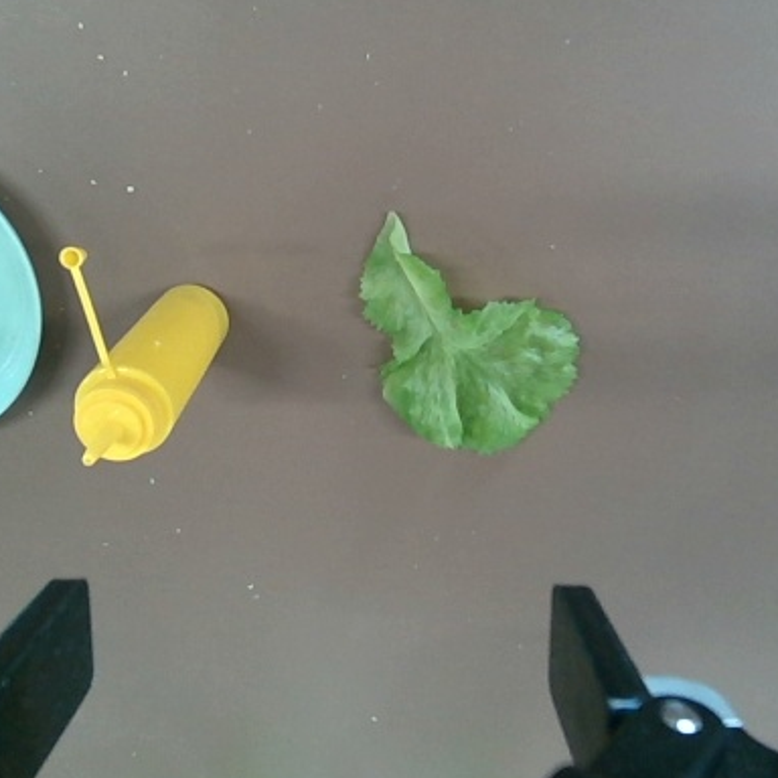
(1) Which side of the jaws is the lettuce leaf on in the picture, left or right?
Solution: right
(2) Which way sideways should the yellow plastic squeeze bottle move so that it sits halfway across the photo horizontally?
Solution: right
